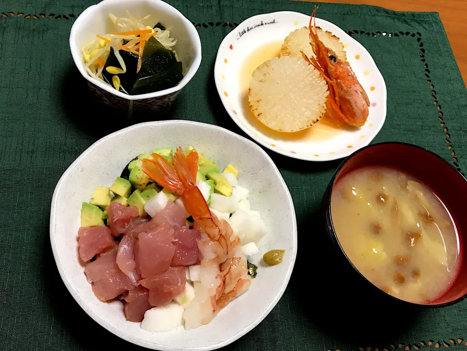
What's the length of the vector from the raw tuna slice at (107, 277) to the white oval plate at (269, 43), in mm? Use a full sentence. As the crow flies, the raw tuna slice at (107, 277) to the white oval plate at (269, 43) is 253 mm.
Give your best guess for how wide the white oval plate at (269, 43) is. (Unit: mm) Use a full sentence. The white oval plate at (269, 43) is roughly 150 mm across.
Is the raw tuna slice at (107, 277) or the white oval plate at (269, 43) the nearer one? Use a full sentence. Weighing the raw tuna slice at (107, 277) against the white oval plate at (269, 43) for camera distance, the nearer is the raw tuna slice.
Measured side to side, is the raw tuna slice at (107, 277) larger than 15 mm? yes
